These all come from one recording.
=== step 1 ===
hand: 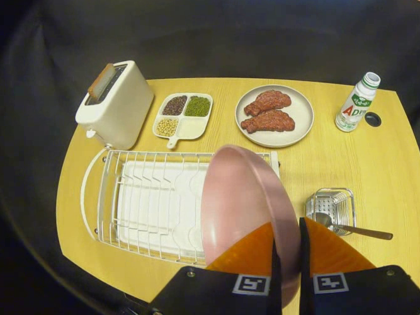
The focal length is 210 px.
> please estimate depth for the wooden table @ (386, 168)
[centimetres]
36.1 centimeters
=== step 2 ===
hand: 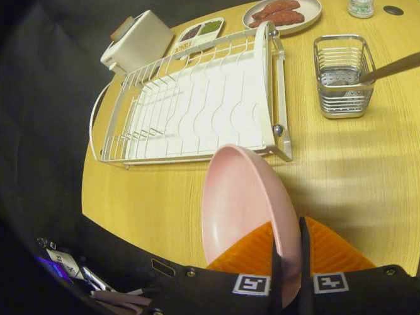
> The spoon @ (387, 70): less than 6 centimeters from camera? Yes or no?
No
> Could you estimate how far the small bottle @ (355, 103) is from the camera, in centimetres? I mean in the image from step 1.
33.8 centimeters
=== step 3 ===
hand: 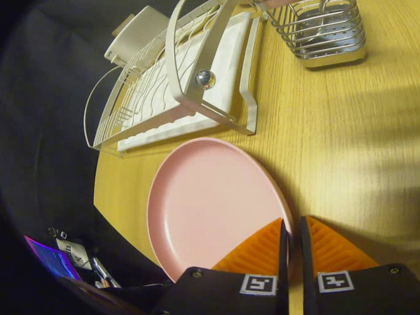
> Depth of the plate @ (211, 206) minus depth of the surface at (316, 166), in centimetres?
6.8 centimeters
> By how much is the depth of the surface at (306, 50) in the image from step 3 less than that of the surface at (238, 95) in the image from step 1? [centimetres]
42.1 centimeters
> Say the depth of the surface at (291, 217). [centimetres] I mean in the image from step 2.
11.2 centimeters
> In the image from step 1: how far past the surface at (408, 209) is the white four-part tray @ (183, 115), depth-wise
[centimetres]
24.7 centimeters
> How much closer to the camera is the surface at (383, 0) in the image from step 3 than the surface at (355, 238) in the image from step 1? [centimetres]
21.5 centimeters
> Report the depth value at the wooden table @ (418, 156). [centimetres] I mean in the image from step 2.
17.1 centimeters
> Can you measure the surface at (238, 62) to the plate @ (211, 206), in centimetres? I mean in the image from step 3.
19.4 centimeters
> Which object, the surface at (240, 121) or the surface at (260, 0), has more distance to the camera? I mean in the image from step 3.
The surface at (240, 121)
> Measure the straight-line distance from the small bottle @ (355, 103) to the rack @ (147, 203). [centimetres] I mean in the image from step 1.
53.5 centimeters
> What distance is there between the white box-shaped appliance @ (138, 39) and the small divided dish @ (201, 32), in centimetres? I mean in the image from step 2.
18.5 centimeters
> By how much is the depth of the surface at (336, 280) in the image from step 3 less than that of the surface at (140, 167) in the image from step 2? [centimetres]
40.5 centimeters
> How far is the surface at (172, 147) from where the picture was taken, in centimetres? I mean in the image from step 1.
50.9 centimeters
